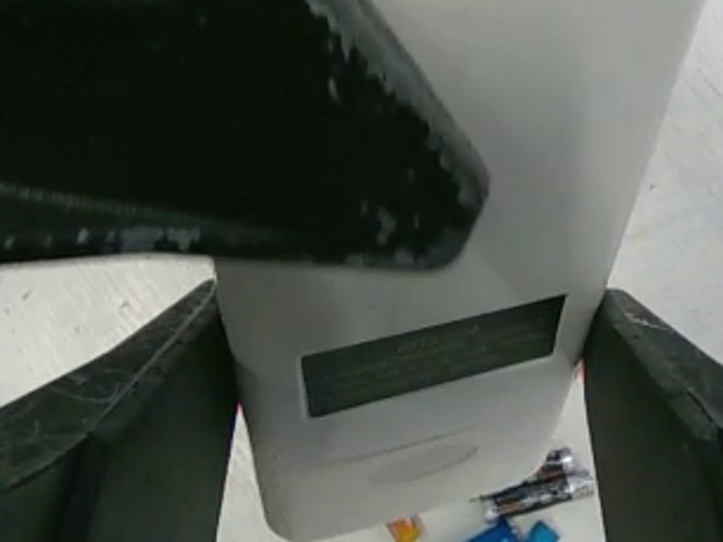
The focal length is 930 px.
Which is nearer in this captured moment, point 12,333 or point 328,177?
point 328,177

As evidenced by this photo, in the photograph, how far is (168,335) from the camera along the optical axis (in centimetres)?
12.0

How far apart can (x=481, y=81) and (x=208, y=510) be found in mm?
73

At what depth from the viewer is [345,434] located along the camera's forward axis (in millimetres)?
137

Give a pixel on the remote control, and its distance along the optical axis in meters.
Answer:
(564, 76), 0.088 meters

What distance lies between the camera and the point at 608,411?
0.413 ft

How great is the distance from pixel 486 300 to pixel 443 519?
26.1 centimetres

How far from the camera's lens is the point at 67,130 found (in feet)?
0.232

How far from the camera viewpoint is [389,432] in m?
0.139

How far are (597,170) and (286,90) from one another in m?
0.045

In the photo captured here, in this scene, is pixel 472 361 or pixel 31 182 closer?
pixel 31 182

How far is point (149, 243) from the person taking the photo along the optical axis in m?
0.079

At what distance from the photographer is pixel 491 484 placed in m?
0.162

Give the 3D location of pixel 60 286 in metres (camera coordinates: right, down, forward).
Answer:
(-0.120, 0.005, 0.381)

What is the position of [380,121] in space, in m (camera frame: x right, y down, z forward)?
(0.002, -0.012, 0.073)

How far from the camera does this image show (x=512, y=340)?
12.7 centimetres

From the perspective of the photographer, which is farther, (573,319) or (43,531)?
(573,319)
